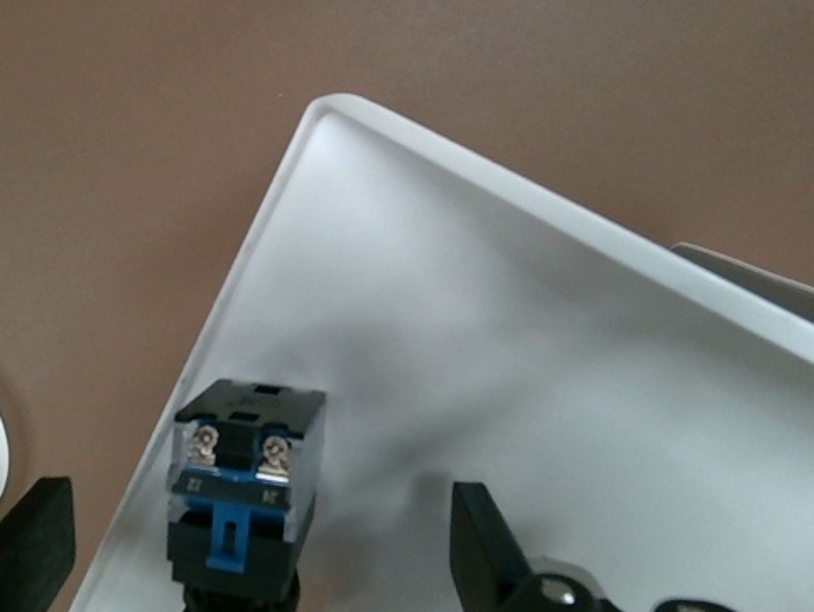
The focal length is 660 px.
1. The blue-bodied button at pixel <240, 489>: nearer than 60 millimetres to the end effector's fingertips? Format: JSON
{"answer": true}
